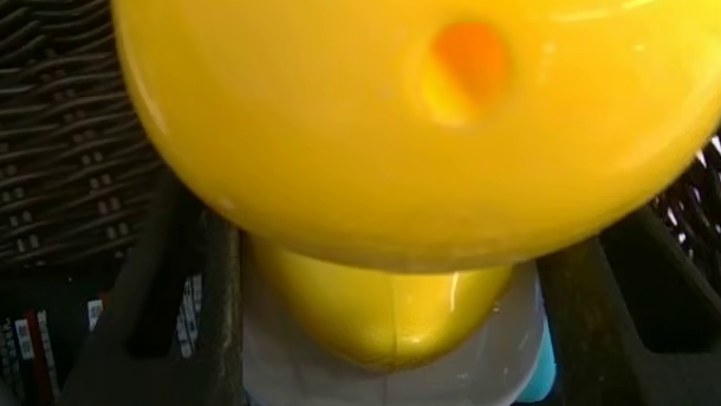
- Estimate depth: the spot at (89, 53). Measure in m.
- 0.184 meters.
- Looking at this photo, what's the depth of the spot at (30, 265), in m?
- 0.171 meters.
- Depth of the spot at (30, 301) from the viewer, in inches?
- 6.3 inches.
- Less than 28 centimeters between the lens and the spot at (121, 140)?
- Yes.
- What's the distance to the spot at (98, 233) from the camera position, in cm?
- 17.6 centimeters.
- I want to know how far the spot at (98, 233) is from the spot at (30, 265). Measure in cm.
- 1.7 centimeters.
